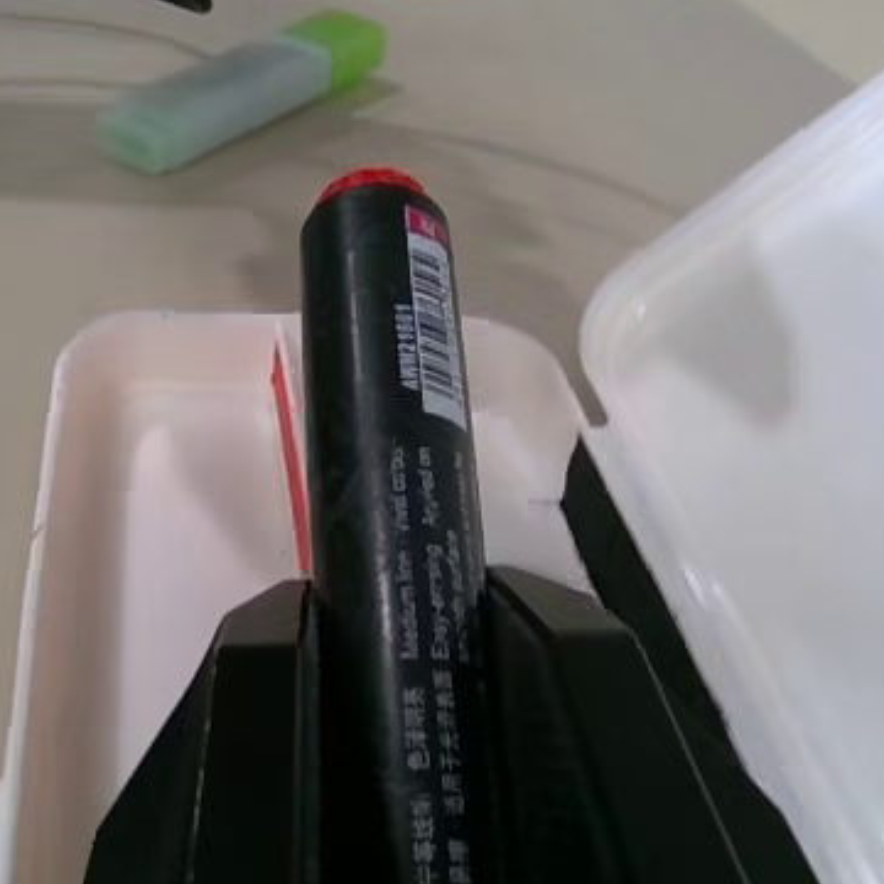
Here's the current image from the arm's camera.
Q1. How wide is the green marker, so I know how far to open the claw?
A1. 2.4 cm

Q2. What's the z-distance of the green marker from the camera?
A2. 25.9 cm

